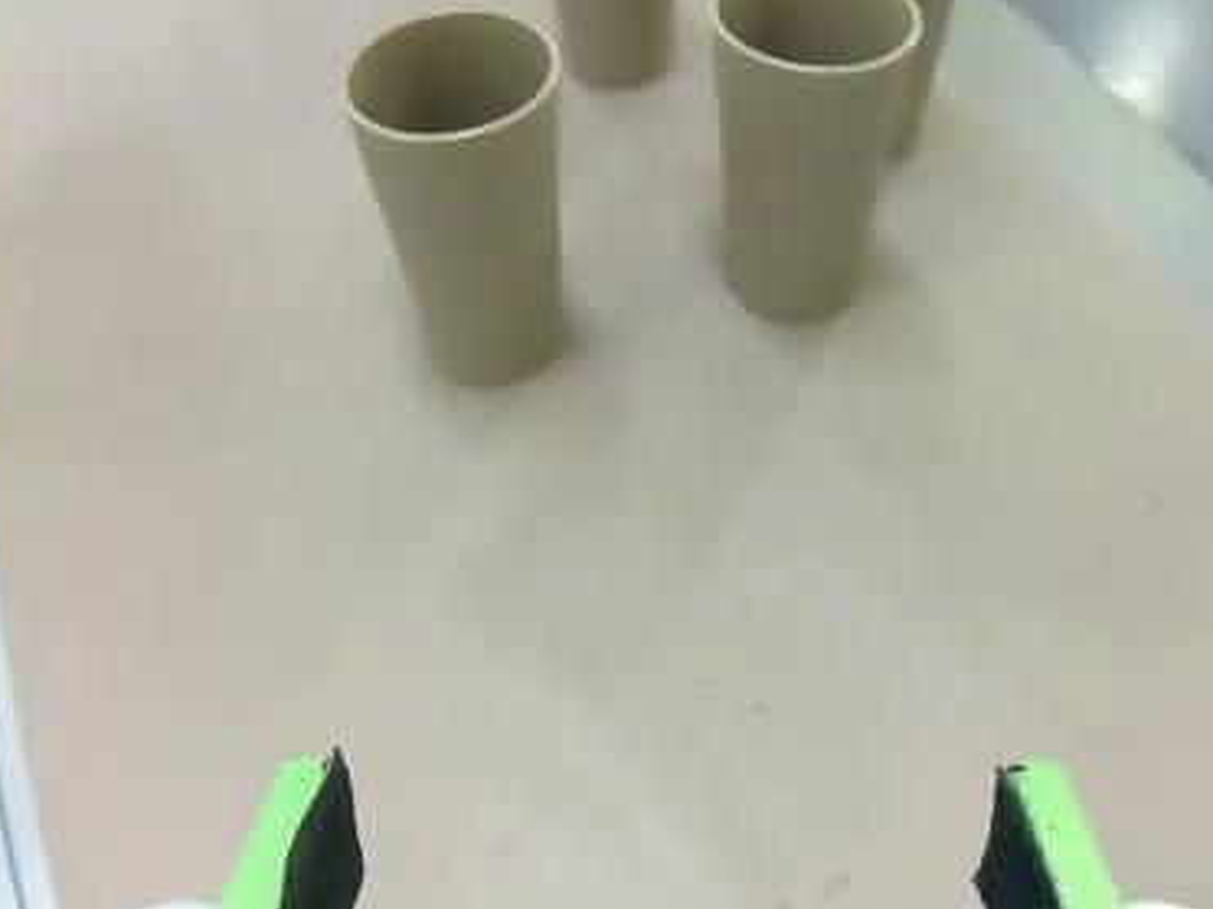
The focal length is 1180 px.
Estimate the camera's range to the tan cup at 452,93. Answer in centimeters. 50.2 cm
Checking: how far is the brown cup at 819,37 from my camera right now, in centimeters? 50.7 cm
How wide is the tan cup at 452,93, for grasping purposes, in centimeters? 7.3 cm
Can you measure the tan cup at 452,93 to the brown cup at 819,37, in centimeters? 16.7 cm
